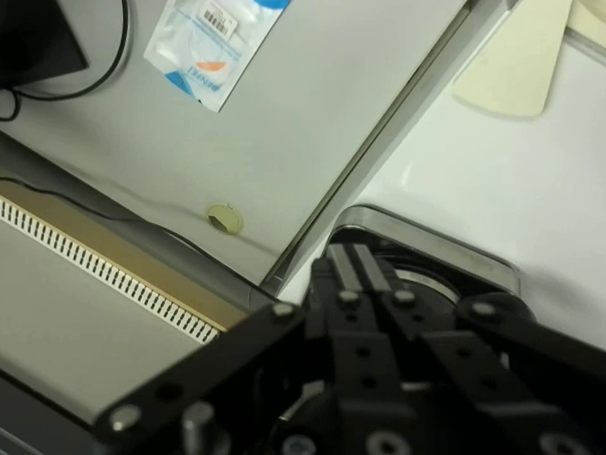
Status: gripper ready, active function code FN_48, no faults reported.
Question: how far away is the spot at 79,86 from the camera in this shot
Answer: 78.4 cm.

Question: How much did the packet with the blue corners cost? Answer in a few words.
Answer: Can't tell from the photo.

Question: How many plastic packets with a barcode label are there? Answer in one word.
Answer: One

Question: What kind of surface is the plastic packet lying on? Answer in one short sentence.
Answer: It is lying on a flat, smooth grey surface.

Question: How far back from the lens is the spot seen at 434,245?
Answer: 49.6 cm.

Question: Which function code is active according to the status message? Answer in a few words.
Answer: Function code FN_48

